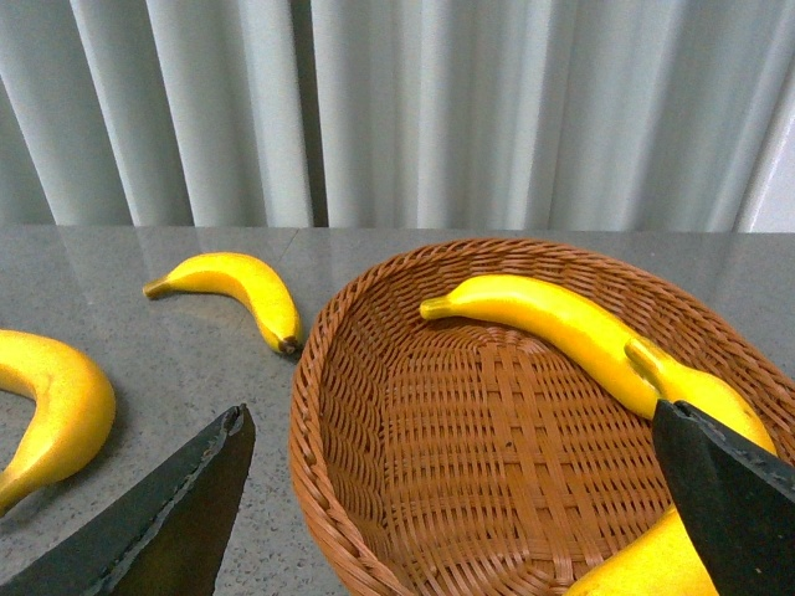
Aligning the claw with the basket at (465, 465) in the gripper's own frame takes 29 mm right and 145 mm down.
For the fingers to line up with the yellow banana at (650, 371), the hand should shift 135 mm right.
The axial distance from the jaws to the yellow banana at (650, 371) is 147 mm.
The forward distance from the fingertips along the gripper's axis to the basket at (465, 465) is 117 mm.
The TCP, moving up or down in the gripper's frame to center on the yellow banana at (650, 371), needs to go 104 mm down.
